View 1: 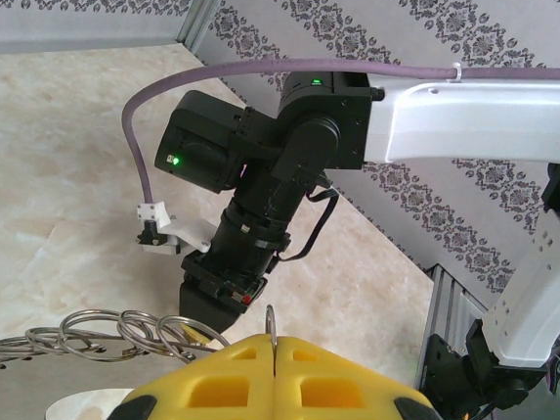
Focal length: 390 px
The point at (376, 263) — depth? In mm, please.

~678 millimeters.

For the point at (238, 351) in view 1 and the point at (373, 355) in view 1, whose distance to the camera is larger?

The point at (373, 355) in view 1.

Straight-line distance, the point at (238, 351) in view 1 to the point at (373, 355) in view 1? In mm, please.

~495 millimeters.

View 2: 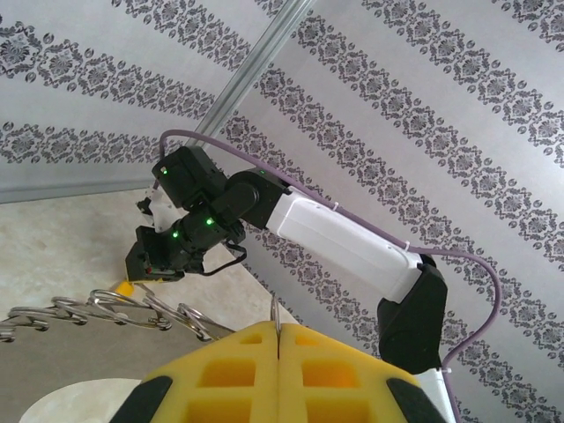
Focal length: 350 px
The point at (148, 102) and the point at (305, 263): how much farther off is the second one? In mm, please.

~181 millimeters.

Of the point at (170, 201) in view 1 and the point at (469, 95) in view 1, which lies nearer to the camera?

The point at (469, 95) in view 1.

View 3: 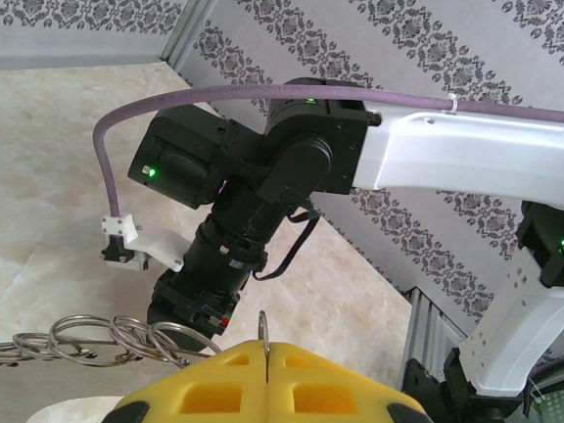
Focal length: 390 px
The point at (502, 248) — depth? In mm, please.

~732 millimeters.

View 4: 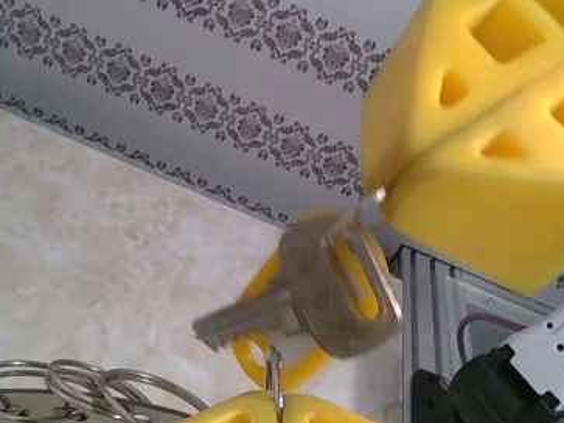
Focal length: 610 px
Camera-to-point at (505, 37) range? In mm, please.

~101 millimeters.

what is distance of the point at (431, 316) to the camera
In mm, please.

~743 millimeters.

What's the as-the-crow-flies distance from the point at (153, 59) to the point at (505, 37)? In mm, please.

~690 millimeters.

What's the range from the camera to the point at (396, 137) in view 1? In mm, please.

~267 millimeters.

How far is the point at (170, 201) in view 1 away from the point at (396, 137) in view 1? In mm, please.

~321 millimeters.

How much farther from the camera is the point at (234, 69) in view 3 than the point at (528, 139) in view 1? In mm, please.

552 millimeters.

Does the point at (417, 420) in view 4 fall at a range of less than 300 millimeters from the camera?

No.

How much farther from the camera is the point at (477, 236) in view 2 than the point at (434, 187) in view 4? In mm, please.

599 millimeters.

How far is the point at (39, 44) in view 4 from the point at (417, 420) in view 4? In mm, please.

~621 millimeters.

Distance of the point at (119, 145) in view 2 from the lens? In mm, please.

~662 millimeters.

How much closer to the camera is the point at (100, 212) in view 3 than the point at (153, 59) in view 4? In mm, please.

297 millimeters.

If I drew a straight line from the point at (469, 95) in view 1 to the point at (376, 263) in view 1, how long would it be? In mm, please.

~458 millimeters.

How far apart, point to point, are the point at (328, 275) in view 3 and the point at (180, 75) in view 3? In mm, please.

~562 millimeters.

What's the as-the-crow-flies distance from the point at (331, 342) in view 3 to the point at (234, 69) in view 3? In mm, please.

~584 millimeters.

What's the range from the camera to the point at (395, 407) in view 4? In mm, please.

~614 millimeters.

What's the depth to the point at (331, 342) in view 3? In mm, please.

~549 millimeters.

